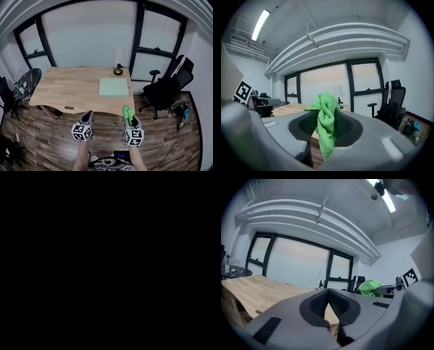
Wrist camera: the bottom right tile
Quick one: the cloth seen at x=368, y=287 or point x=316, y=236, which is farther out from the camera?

point x=316, y=236

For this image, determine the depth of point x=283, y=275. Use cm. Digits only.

96.5

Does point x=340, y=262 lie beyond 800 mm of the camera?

Yes

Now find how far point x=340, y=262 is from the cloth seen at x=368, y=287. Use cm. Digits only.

141.6

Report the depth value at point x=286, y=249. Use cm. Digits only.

100.2

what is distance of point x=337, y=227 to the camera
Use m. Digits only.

0.862

